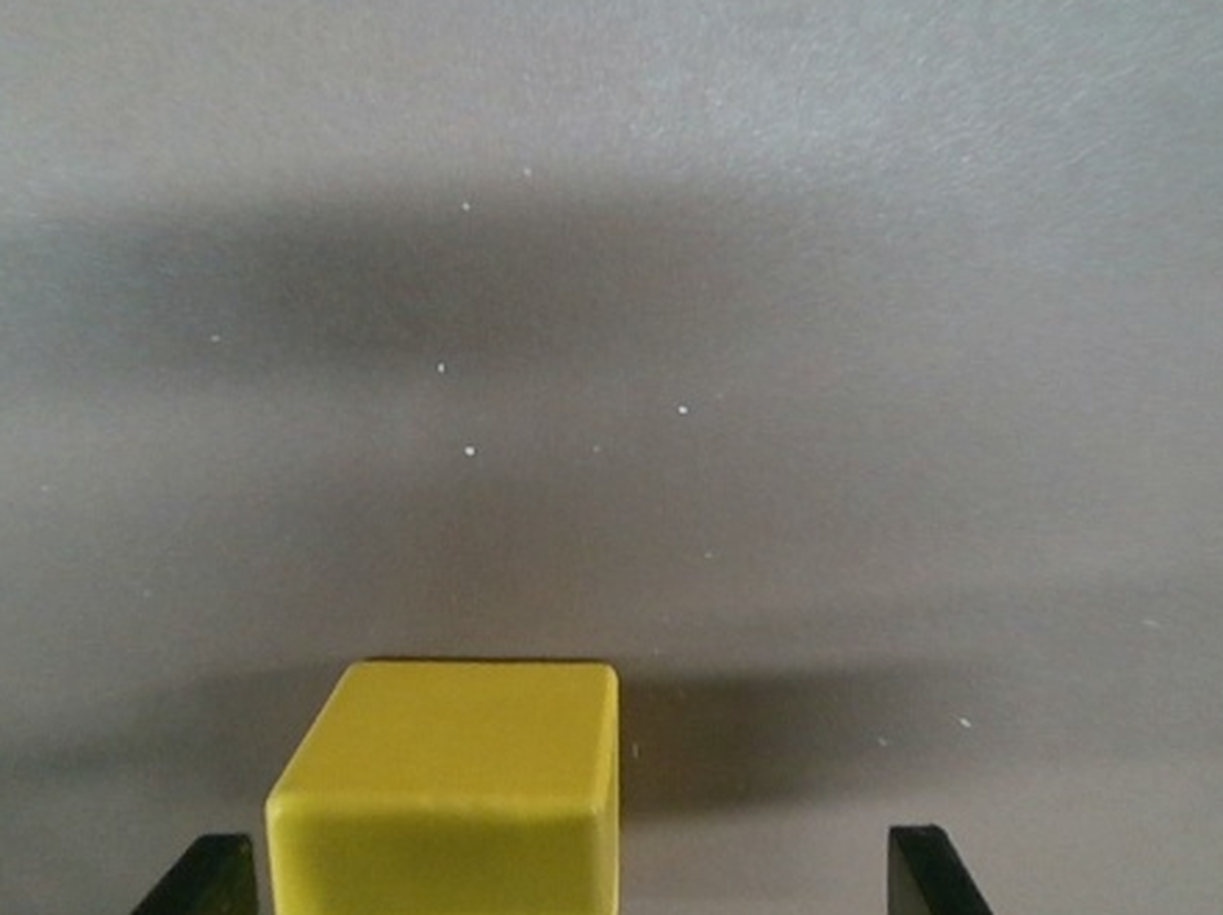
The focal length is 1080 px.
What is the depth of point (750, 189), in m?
0.186
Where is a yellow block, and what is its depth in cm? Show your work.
Pixel: (445, 811)
Edges: (273, 873), (617, 873)
Size in pixels = 617 - 273 = 344 px
Actual size ~ 5.4 cm
Depth = focal length * actual size / size in pixels = 1080 * 5.4 / 344 = 17.0 cm
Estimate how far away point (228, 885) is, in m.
0.140
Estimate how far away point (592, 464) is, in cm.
19.8
